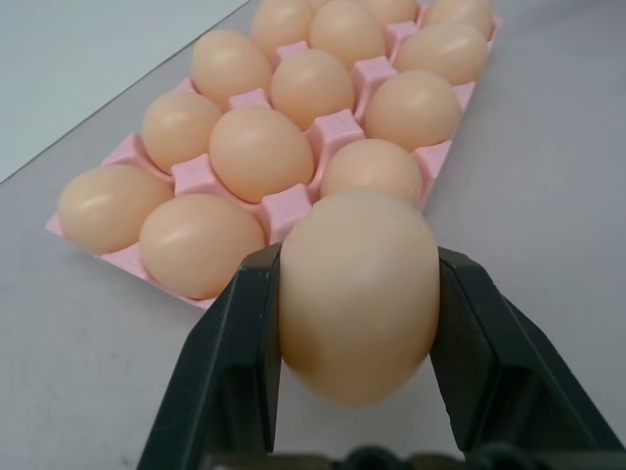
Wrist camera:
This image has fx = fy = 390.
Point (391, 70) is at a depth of 7 in.
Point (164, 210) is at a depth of 5 in.
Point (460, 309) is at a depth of 3 in.
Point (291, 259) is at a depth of 3 in.
